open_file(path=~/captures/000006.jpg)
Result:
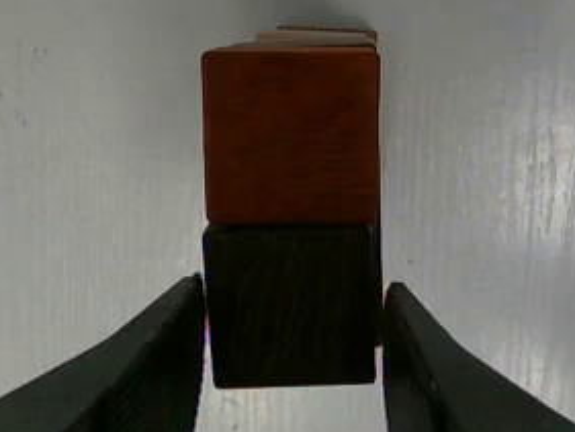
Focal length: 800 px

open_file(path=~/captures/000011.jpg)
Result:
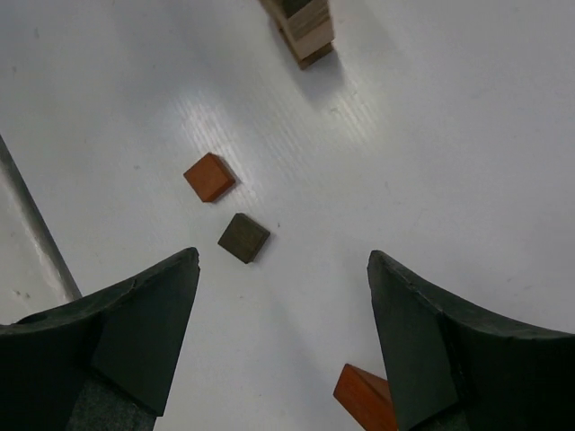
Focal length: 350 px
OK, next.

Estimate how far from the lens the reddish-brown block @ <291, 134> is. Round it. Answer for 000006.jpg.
~14 cm.
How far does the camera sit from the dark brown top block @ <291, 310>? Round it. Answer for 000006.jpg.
~14 cm.
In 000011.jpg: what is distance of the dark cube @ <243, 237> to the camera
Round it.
~28 cm.
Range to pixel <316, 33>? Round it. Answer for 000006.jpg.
~22 cm.
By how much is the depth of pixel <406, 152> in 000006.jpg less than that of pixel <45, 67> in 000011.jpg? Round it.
7 cm.
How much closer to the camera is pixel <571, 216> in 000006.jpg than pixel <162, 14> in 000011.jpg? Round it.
4 cm.
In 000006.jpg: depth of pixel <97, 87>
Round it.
~26 cm.
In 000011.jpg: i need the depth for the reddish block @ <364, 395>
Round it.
~26 cm.
